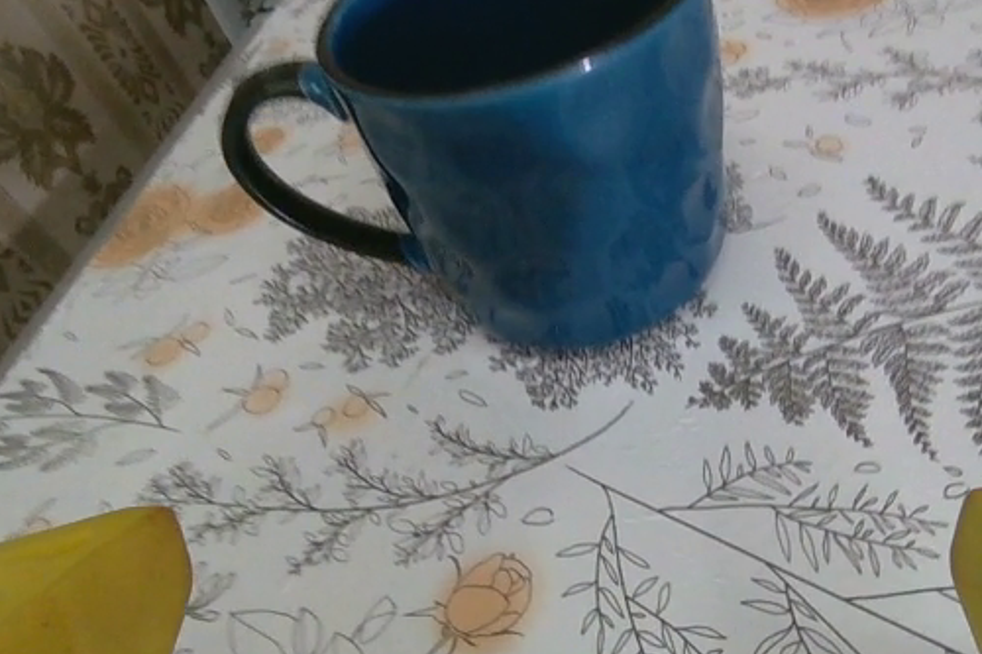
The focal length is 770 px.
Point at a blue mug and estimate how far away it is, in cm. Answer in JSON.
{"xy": [546, 118], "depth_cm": 14.1}
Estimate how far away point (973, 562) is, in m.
0.09
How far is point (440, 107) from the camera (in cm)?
14.1
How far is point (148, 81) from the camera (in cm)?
43.1
